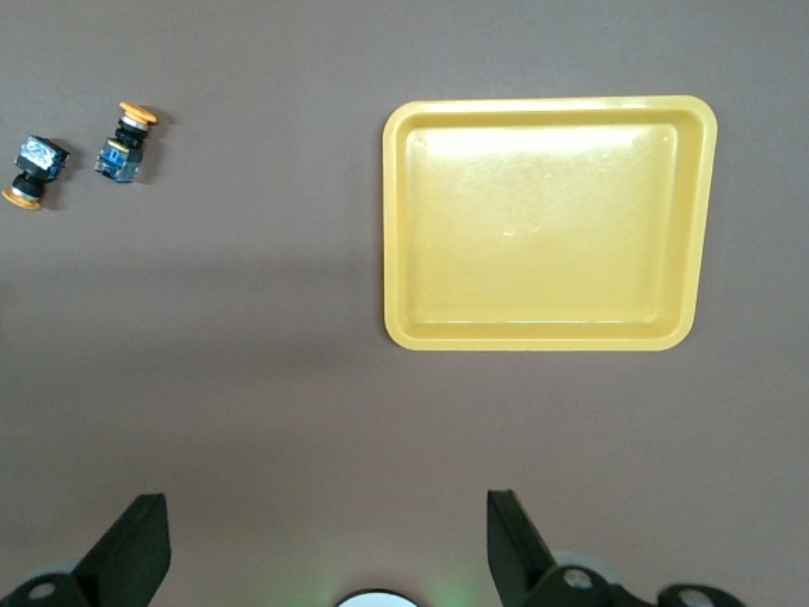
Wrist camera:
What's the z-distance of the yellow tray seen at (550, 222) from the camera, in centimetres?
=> The yellow tray seen at (550, 222) sits about 58.9 centimetres away.
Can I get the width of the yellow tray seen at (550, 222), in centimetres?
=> 33.3 centimetres
